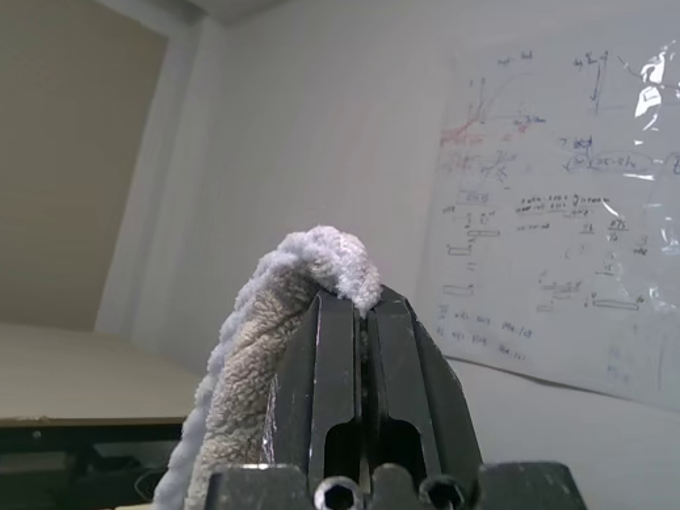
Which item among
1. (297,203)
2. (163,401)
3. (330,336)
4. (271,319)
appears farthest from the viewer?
(297,203)

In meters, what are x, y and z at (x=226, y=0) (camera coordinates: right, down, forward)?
(-0.614, -1.379, 2.733)

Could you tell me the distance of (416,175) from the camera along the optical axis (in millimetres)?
1769

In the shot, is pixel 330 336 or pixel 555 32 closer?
pixel 330 336

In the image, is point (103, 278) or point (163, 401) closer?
point (163, 401)

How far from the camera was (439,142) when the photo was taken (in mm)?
1730

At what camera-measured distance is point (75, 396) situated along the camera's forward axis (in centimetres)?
130.2

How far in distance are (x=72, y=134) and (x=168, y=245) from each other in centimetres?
75.4

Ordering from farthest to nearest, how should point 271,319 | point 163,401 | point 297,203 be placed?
point 297,203 > point 163,401 > point 271,319

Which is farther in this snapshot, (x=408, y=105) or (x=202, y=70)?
(x=202, y=70)

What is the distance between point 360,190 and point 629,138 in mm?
894

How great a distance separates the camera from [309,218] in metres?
2.114

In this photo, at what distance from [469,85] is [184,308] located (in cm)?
175.0

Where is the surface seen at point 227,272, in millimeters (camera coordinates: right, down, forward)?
(-535, 84, 2434)

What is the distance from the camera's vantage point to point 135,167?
2782 mm

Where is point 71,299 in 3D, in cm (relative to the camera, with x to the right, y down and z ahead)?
(-138.1, 23.2, 255.9)

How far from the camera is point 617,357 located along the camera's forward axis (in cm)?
123.0

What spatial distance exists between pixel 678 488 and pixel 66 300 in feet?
8.358

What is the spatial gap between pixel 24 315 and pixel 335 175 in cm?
167.5

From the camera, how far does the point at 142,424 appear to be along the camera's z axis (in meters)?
1.231

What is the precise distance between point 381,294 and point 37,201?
2778 mm

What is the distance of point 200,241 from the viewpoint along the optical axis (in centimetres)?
266.9

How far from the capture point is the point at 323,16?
2354 millimetres
